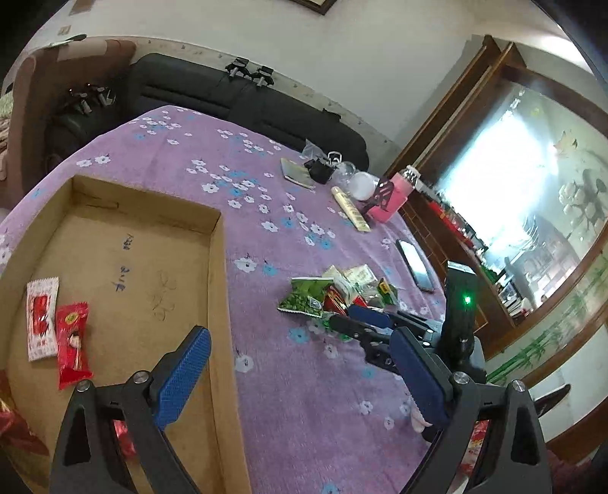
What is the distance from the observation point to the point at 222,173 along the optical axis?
1.257 ft

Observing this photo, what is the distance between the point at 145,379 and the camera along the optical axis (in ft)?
0.208

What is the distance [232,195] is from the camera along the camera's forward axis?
34.9 centimetres

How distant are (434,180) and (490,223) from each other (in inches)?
39.19

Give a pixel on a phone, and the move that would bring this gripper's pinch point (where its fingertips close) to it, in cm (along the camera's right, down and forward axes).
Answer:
[416, 266], offset (29.0, -2.3, 40.5)

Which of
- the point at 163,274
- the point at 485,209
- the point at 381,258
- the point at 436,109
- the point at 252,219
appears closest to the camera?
the point at 163,274

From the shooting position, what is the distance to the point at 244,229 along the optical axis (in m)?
0.313

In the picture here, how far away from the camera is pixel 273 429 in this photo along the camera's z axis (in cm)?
15.7

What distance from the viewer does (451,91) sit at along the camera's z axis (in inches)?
44.51

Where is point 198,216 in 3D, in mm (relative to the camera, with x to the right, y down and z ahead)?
(-116, -52, 246)

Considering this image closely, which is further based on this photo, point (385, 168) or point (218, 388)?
point (385, 168)

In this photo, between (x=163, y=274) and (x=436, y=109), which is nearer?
(x=163, y=274)

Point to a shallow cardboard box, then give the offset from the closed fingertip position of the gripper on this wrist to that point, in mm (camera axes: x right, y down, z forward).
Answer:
[216, 289], offset (-76, -10, 70)

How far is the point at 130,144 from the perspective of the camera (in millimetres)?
289

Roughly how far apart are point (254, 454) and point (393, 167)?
74.68 inches

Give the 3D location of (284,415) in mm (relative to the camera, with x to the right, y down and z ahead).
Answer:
(-14, 134, 173)

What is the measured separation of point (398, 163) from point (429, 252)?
83.4 centimetres

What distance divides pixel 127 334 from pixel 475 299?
0.934ft

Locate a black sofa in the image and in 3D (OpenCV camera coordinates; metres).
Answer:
(243, 99), at (-0.342, -0.971, 1.124)

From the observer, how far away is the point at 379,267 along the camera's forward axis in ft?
1.452
